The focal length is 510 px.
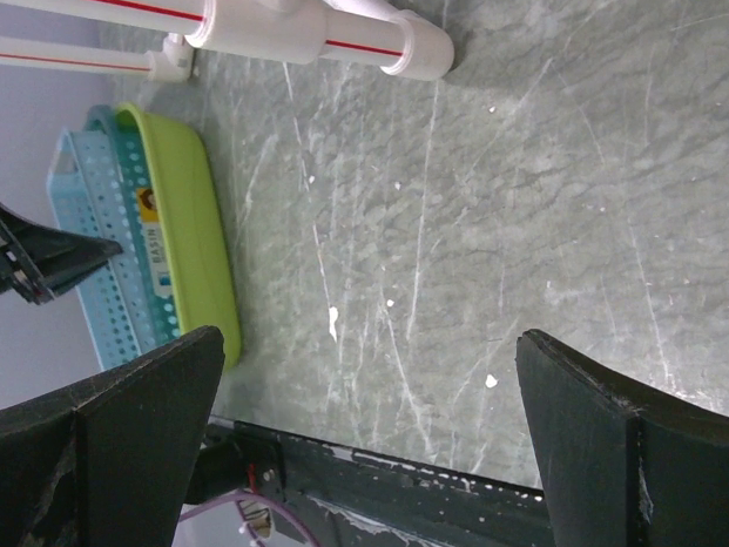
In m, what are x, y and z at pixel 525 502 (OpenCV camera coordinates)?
(0.110, 0.157, 0.342)

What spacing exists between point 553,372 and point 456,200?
0.819ft

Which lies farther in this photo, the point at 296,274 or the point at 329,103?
the point at 296,274

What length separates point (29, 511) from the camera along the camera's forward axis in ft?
0.236

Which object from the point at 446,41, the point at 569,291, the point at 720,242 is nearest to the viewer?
the point at 720,242

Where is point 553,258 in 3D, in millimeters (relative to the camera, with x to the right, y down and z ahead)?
(114, -9, 302)

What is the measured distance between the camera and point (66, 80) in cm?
84.9

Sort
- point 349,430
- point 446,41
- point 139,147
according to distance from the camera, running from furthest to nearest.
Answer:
point 139,147 → point 349,430 → point 446,41

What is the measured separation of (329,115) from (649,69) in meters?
0.263

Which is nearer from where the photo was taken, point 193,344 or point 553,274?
point 193,344

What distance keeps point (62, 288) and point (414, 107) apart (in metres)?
0.387

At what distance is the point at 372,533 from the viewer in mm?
475

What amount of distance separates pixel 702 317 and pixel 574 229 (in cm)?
8.0

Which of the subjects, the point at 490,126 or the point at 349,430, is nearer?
the point at 490,126

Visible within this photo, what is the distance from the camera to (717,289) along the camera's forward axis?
0.781 ft

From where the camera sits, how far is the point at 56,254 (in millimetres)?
516

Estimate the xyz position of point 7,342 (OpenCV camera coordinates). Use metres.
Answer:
(-0.516, 0.099, 0.757)

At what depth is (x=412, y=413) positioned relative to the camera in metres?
0.416

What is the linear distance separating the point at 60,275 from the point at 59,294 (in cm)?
1.9

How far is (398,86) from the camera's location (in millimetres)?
376

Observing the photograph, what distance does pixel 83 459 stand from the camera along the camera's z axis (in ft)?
0.277

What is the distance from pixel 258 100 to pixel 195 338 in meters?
0.437

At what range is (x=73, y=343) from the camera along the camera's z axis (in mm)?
809
